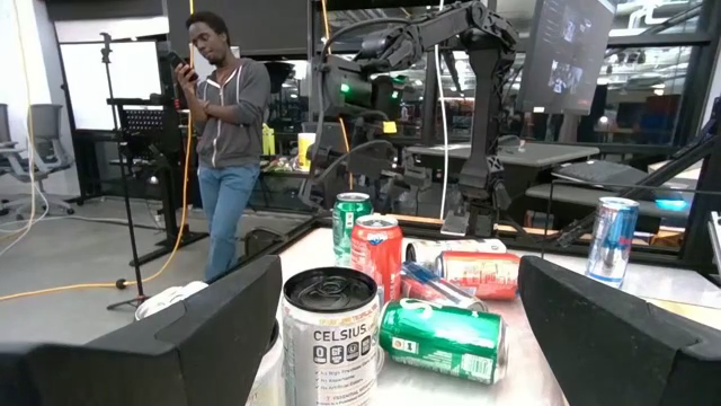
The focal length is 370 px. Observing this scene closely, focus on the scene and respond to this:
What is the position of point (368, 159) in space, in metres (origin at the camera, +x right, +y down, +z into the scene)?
(0.007, -0.064, 0.502)

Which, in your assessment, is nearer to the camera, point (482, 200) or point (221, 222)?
point (482, 200)

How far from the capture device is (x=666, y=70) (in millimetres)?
2884

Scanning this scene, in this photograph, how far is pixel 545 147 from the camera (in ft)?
4.362

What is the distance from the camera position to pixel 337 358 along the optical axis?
0.667 feet

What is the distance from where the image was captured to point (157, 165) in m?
2.389

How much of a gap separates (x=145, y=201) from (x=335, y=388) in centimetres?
416.6

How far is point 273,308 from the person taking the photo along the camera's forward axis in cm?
9.8

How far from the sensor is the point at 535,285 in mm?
96

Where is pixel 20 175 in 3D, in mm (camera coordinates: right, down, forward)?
(-3365, -304, 3538)

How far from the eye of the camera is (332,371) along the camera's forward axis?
0.674ft

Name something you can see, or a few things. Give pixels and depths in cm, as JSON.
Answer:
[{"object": "person", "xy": [227, 113], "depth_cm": 174.0}, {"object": "silver can", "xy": [329, 340], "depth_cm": 20.1}]

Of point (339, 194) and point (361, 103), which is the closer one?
point (361, 103)

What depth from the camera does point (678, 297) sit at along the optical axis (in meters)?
0.546

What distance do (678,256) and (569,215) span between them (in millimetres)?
284

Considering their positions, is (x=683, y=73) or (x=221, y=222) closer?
(x=221, y=222)

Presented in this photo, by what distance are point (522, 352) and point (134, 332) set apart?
41.9 centimetres

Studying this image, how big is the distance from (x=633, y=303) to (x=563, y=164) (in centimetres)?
126.5
